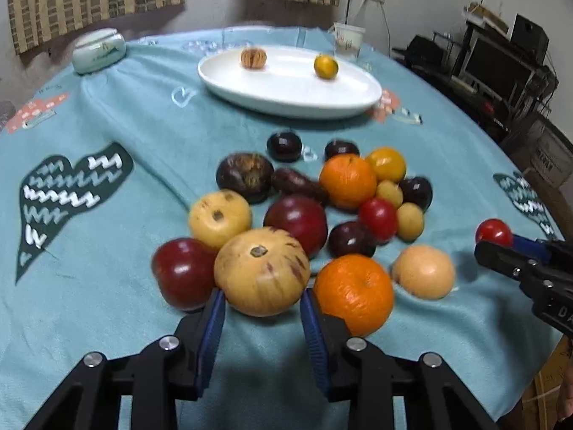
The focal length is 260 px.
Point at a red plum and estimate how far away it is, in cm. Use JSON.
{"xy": [184, 273], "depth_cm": 12.2}
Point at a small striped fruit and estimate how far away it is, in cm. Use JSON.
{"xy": [253, 58], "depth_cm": 34.0}
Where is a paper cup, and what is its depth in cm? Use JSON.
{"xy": [348, 40], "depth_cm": 42.2}
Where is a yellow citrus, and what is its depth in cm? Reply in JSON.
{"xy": [326, 67], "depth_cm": 33.5}
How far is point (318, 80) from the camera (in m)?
0.351
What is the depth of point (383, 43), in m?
1.037
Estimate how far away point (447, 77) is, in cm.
82.7
